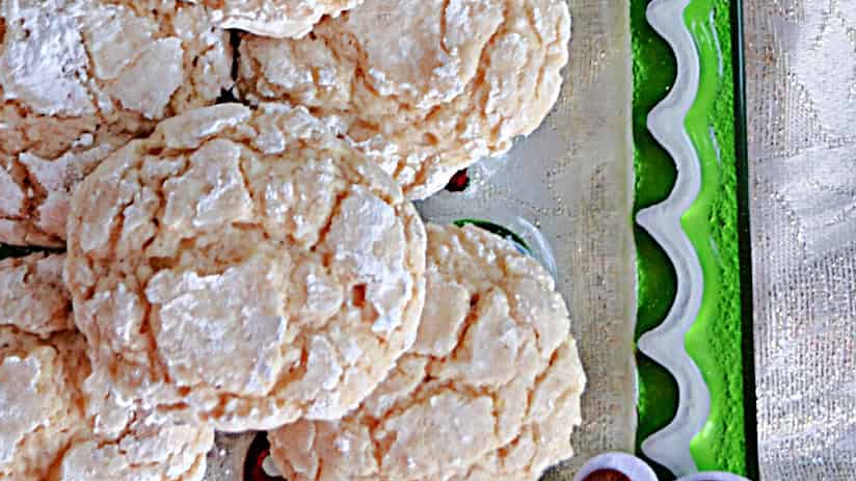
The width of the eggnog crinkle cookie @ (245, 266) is 2.5 in.
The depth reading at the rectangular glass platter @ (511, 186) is 19.4 in.
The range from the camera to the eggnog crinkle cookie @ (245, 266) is 17.5 in.
